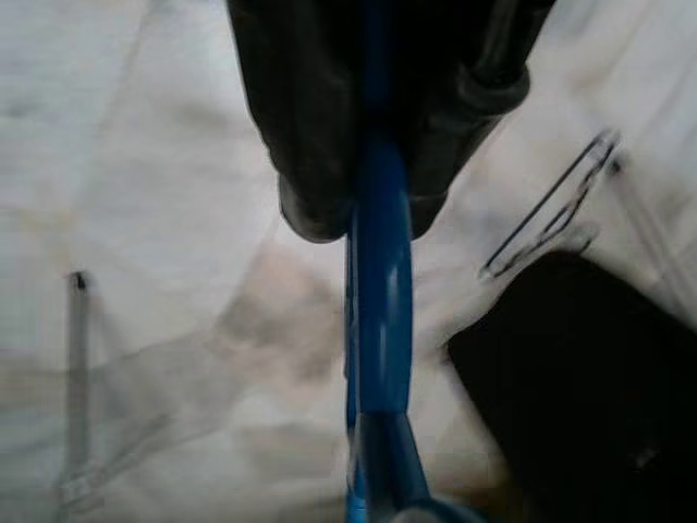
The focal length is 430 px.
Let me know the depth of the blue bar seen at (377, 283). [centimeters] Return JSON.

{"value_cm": 6.4}

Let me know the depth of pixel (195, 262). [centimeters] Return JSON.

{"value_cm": 83.6}

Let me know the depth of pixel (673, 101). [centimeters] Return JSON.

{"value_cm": 83.5}

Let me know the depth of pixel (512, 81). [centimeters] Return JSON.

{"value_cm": 6.6}

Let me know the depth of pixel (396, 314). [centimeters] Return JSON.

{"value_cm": 6.6}

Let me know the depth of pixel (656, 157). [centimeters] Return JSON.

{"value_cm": 87.8}

